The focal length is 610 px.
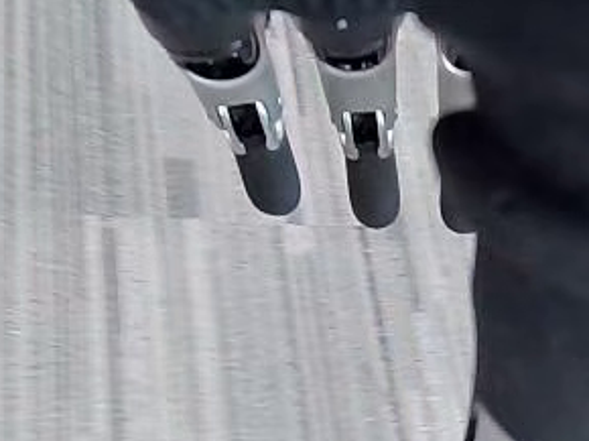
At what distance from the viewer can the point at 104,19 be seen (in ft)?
2.64

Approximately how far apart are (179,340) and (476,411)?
562 mm

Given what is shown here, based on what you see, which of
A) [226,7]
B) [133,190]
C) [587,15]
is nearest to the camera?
[587,15]

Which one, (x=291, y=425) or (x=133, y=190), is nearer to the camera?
(x=291, y=425)

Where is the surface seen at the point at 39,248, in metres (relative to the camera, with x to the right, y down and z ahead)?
(-0.224, 0.031, 0.637)

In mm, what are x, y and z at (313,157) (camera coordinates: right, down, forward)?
(27, -75, 788)

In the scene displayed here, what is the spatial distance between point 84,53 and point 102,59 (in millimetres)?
17

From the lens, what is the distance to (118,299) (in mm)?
628

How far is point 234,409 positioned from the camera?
0.60 metres

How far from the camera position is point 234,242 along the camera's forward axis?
0.69 m

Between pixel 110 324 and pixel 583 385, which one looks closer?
pixel 583 385

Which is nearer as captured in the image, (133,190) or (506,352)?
(506,352)

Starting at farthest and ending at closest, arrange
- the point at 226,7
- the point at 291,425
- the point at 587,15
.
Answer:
the point at 291,425, the point at 226,7, the point at 587,15

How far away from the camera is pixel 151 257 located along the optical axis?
2.165 feet

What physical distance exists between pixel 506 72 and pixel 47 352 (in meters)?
0.60

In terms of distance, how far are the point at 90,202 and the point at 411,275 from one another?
0.34 m

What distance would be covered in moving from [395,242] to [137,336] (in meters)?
0.31

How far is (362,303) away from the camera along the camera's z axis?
2.287 ft

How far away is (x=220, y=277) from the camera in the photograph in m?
0.67

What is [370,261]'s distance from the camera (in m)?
0.73

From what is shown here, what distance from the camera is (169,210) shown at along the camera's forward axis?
0.69 m

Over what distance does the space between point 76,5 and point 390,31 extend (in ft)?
2.48

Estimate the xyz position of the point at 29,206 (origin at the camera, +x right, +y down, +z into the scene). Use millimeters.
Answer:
(-237, -7, 661)
